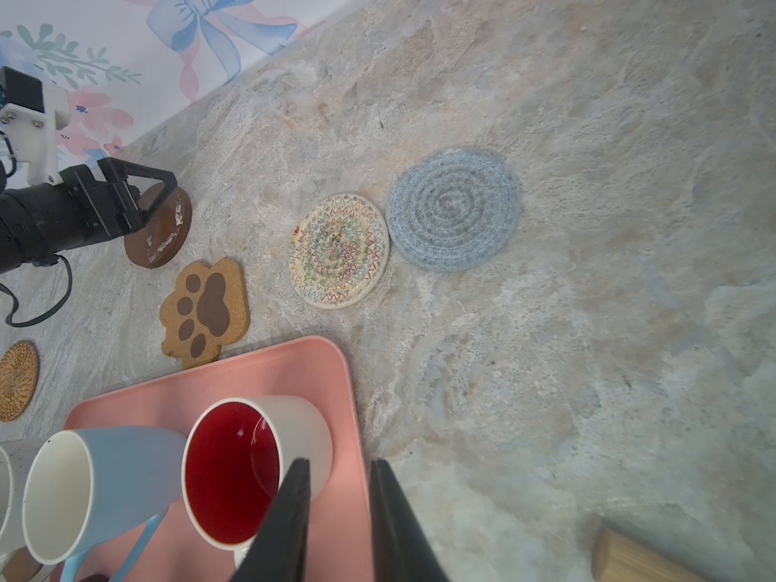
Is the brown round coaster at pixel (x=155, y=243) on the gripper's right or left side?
left
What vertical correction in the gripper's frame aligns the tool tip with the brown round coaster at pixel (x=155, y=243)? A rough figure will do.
down by 0.05 m
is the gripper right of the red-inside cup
yes
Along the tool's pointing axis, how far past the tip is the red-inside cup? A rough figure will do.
about 0.12 m
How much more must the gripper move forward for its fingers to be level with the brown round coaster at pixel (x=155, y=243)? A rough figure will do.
about 0.34 m
